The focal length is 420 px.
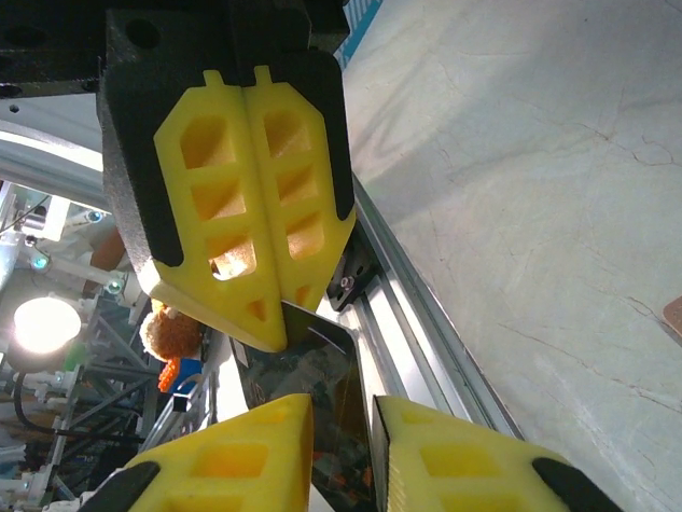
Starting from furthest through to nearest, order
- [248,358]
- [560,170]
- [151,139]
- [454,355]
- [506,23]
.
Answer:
[506,23] → [454,355] → [560,170] → [248,358] → [151,139]

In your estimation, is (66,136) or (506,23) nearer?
(66,136)

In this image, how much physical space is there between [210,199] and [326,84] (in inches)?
1.50

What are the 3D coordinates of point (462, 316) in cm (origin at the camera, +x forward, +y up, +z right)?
(29.5, -4.2, 8.5)

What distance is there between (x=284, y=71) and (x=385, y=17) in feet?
1.742

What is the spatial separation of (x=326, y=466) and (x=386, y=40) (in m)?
0.532

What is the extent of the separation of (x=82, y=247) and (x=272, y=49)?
116.6 centimetres

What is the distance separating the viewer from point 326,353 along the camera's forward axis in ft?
0.299

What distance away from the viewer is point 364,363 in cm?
36.9

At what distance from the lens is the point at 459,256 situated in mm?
315

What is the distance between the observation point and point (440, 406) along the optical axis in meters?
0.287

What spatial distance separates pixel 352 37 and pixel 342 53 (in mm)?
28

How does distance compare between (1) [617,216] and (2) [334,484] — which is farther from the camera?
(1) [617,216]

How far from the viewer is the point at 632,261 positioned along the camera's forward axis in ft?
0.705

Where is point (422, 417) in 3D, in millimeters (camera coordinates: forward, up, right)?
(79, -30, 15)

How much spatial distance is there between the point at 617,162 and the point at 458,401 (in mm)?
171

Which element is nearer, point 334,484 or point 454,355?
point 334,484

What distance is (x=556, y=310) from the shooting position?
0.241 metres

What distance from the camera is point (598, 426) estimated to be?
20.5 cm

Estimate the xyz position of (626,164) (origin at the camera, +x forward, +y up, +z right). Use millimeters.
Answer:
(232, 50, 157)

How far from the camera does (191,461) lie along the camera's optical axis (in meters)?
0.064

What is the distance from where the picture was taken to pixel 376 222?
0.419 m

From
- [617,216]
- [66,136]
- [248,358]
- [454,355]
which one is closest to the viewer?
[248,358]
